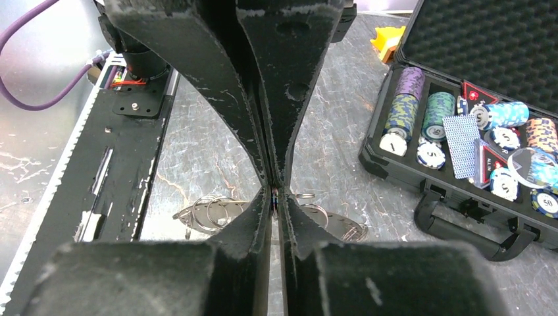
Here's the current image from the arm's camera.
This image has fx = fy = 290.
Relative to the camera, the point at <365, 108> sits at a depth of 49.5cm.
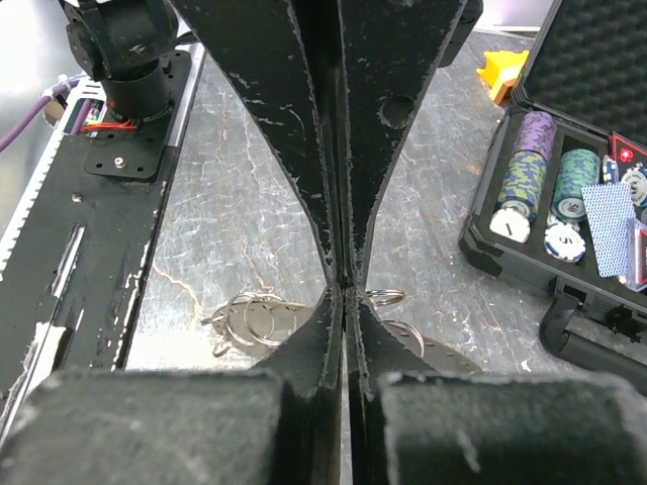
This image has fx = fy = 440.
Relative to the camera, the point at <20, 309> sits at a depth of 37.9cm.
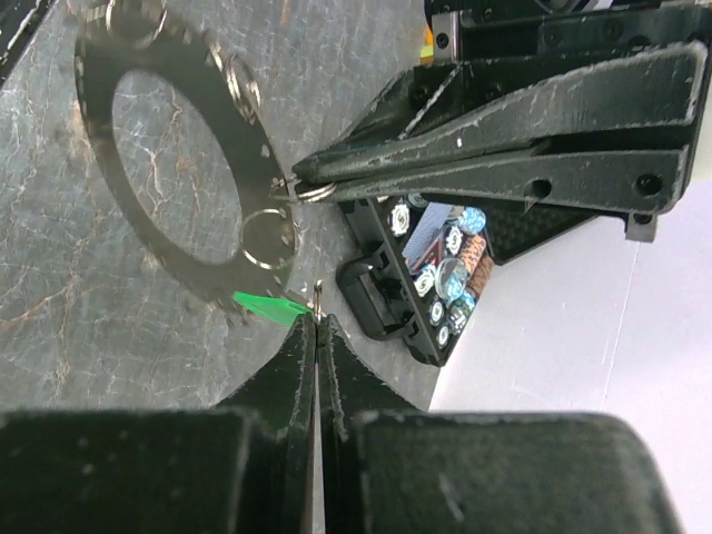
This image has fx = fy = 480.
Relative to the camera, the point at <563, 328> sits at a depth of 76.2cm.
